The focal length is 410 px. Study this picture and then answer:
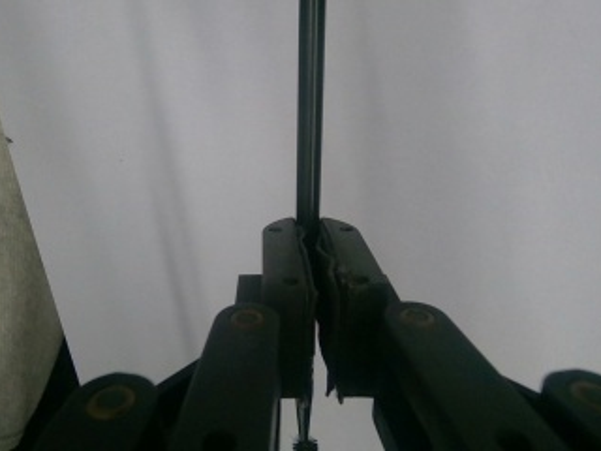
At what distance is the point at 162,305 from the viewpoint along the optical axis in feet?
0.710

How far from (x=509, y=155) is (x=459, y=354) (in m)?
0.192

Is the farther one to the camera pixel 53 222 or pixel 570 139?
pixel 570 139

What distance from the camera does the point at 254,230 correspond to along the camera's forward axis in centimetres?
21.6

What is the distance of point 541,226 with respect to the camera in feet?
0.766

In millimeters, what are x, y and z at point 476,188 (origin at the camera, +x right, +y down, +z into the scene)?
(94, -20, 226)

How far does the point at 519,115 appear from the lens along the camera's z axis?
0.222 m

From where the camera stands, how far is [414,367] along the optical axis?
60mm

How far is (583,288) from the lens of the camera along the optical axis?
0.243 meters

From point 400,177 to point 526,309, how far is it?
0.107m

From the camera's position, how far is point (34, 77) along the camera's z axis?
0.624 feet

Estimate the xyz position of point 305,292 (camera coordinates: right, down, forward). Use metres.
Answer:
(0.001, 0.012, 0.076)

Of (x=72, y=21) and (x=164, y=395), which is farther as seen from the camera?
(x=72, y=21)

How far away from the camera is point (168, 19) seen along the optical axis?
194 millimetres

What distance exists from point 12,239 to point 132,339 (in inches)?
3.93

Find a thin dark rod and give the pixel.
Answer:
(307, 113)

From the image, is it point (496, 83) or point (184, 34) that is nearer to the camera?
point (184, 34)
